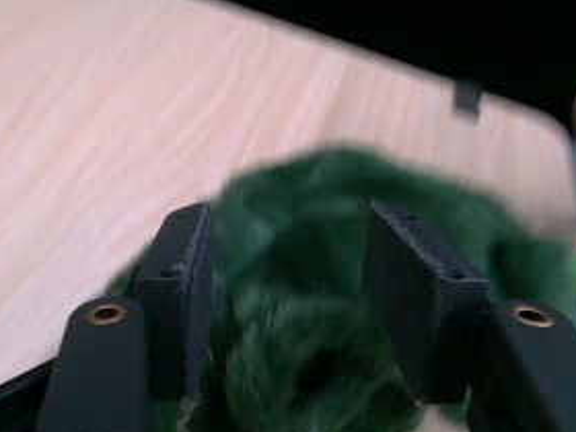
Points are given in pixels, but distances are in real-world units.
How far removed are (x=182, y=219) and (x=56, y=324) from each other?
127 mm

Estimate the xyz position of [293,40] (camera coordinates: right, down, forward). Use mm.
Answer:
(4, -154, 390)

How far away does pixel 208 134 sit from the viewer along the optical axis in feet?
0.936

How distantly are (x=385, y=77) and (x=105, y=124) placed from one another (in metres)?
0.234

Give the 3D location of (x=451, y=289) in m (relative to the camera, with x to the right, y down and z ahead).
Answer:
(0.026, 0.012, 0.074)

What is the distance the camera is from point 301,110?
0.326 metres

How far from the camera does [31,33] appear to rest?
31.1cm

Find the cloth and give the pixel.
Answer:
(299, 367)

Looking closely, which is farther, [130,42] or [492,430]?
[130,42]

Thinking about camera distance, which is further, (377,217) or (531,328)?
(377,217)

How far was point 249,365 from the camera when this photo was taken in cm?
12.0

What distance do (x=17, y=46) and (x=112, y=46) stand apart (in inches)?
2.55

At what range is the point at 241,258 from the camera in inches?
5.13

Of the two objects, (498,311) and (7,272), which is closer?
(498,311)

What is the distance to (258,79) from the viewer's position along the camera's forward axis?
33.9 centimetres

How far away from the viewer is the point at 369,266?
0.341 ft

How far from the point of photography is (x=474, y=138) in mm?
352

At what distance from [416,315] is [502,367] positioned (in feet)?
0.061
